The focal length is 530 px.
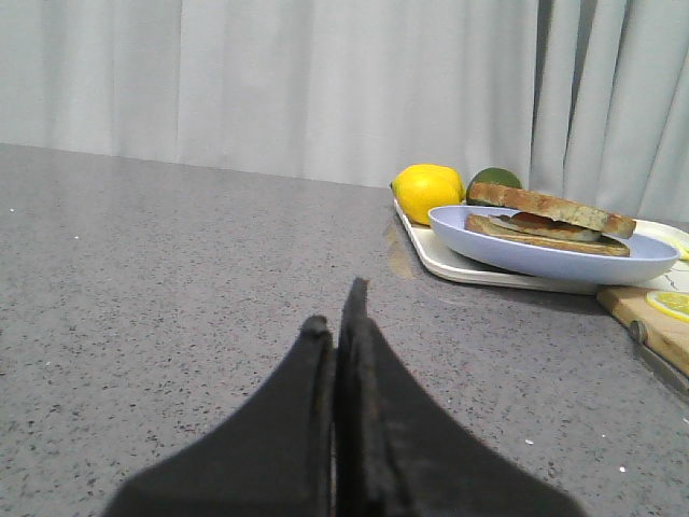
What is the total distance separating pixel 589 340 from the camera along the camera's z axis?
15.17 inches

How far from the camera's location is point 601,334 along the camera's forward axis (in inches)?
15.65

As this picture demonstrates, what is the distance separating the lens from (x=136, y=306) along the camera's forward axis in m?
0.357

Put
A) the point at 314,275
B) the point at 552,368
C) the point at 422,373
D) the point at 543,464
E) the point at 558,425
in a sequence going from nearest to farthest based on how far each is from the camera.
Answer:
1. the point at 543,464
2. the point at 558,425
3. the point at 422,373
4. the point at 552,368
5. the point at 314,275

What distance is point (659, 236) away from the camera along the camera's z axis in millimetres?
698

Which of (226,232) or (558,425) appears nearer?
(558,425)

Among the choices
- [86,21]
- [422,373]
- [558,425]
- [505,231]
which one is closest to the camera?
[558,425]

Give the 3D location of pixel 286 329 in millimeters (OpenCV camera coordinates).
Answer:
(-39, 63, 350)

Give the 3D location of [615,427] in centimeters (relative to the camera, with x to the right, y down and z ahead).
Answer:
(14.6, 10.4, 28.9)

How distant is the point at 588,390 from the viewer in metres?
0.321

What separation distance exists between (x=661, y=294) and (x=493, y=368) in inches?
7.92

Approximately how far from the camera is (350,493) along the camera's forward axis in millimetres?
79

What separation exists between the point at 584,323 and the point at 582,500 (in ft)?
0.661

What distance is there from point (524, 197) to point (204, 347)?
0.309 metres

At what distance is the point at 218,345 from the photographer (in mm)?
321

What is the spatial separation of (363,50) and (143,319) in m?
0.531

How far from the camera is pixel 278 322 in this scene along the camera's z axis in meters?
0.356

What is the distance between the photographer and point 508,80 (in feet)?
2.458

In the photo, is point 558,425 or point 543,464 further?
point 558,425

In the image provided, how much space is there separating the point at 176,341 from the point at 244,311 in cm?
5.8

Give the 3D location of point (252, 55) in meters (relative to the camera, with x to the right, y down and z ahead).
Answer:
(-0.129, -0.249, 0.736)

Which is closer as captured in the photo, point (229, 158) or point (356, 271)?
point (356, 271)

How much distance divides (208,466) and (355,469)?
0.99 inches
